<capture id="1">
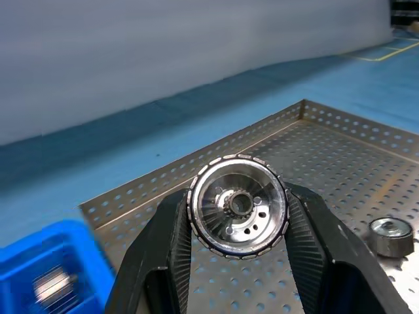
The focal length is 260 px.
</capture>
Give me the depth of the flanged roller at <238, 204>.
Seen from the camera, the flanged roller at <238, 204> lies at a depth of 0.092 m.

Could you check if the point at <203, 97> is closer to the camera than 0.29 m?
no

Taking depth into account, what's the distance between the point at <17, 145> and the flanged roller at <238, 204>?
The distance from the point at <17, 145> to the flanged roller at <238, 204> is 0.502 m.

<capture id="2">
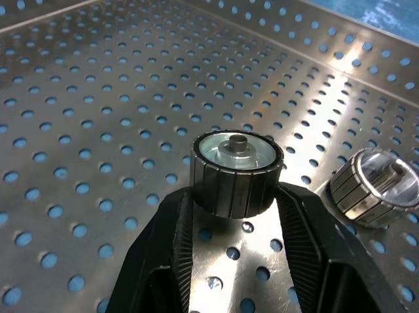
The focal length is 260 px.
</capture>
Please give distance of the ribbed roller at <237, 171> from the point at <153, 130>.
As the crow flies, the ribbed roller at <237, 171> to the point at <153, 130> is 0.080 m.

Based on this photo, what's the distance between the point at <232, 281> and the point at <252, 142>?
A straight line from the point at <232, 281> to the point at <252, 142> would be 0.065 m long.

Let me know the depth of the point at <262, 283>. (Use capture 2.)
Looking through the camera, the point at <262, 283> is about 0.114 m away.

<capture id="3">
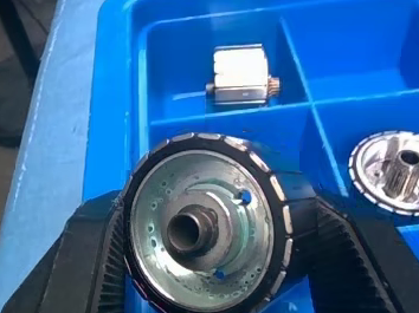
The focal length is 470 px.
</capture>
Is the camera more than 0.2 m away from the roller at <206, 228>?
no

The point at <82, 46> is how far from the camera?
Looking through the camera, the point at <82, 46> is about 0.255 m away.

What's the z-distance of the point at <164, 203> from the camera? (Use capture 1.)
Relative to the camera, the point at <164, 203> sits at a depth of 0.084 m.

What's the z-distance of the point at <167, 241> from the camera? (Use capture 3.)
Seen from the camera, the point at <167, 241> lies at a depth of 0.089 m.

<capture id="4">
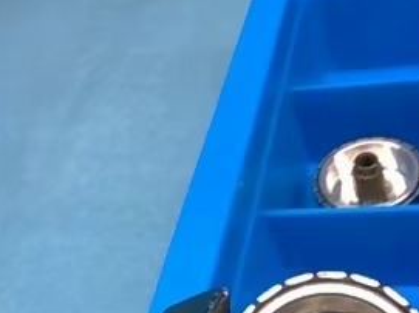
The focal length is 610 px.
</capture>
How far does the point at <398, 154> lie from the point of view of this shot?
The distance from the camera to the point at <398, 154> is 0.191 m.

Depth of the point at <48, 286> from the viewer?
Along the camera's viewing axis, the point at <48, 286> is 0.243 m out.

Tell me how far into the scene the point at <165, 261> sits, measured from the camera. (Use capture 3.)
The z-distance from the camera to the point at <165, 261> is 0.091 m.

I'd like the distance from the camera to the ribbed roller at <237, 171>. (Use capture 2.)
The camera sees the ribbed roller at <237, 171> at a depth of 0.098 m.

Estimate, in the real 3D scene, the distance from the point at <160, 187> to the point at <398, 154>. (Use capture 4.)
The 3D distance between the point at <160, 187> and the point at <398, 154> comes to 0.114 m.

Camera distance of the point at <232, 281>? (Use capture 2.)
The point at <232, 281> is at a depth of 0.113 m.

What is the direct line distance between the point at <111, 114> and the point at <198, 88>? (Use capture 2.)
The distance of the point at <111, 114> from the point at <198, 88> is about 0.067 m.

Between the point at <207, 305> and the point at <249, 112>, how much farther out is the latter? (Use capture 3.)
Along the depth axis, the point at <249, 112> lies beyond the point at <207, 305> by 0.075 m.

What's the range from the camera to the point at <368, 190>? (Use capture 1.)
Along the camera's viewing axis, the point at <368, 190> is 0.327 m out.

